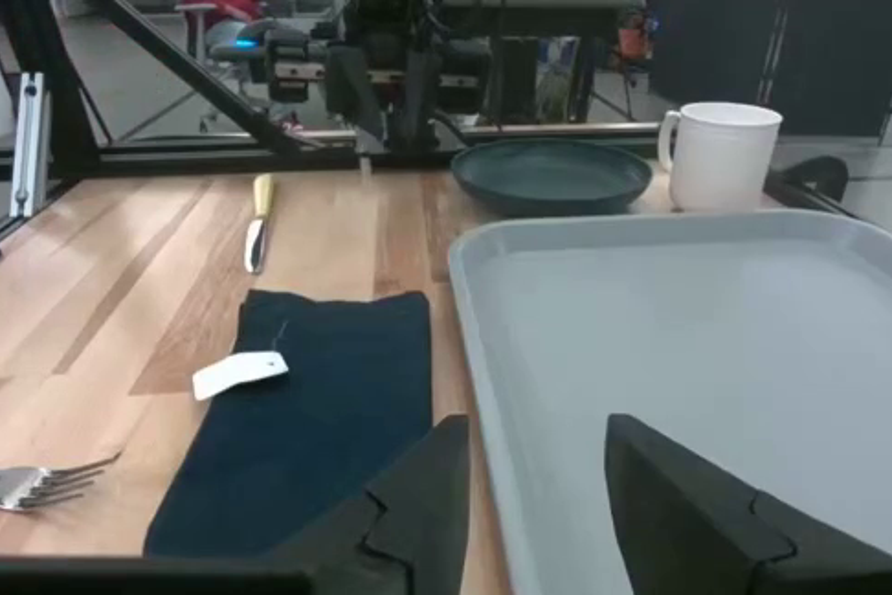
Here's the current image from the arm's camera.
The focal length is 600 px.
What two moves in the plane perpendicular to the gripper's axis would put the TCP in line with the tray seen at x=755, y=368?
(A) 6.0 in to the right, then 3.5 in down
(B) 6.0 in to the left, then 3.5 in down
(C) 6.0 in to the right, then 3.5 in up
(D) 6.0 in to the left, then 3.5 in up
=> A
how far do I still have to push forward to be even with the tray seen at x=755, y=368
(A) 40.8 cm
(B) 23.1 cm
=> B
